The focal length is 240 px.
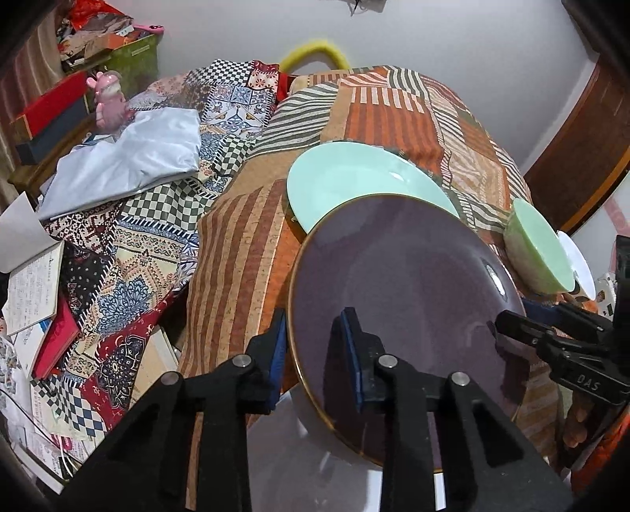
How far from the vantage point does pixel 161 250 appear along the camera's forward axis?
1.116 ft

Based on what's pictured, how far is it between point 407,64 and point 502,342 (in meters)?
1.601

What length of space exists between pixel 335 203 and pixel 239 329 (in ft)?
0.443

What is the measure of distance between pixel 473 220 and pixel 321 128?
253 millimetres

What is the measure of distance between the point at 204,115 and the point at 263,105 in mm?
189

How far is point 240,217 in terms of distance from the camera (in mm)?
207

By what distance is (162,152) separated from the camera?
1.181 feet

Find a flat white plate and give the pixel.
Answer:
(307,465)

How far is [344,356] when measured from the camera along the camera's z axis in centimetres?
11.1

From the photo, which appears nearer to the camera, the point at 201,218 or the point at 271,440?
the point at 271,440

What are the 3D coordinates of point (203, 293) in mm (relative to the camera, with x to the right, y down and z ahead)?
(-99, 35, 196)

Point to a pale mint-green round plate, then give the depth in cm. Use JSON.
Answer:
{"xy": [354, 177], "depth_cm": 24.4}

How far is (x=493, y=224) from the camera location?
265mm

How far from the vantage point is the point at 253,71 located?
0.639 metres

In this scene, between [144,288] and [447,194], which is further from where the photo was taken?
[144,288]

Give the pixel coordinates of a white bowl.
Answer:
(579, 260)

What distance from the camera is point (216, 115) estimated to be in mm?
618

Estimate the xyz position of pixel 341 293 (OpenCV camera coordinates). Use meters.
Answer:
(0.014, 0.022, 0.134)

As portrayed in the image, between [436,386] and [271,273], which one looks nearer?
[436,386]

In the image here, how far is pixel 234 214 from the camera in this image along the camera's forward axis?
0.215 meters
